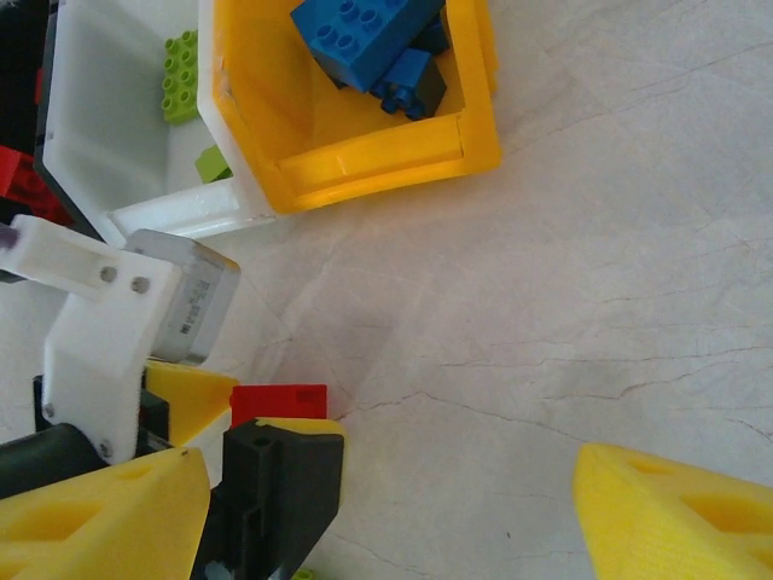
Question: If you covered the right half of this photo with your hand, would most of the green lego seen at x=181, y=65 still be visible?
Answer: yes

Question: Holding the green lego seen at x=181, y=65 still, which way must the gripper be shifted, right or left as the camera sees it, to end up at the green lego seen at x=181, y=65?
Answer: left

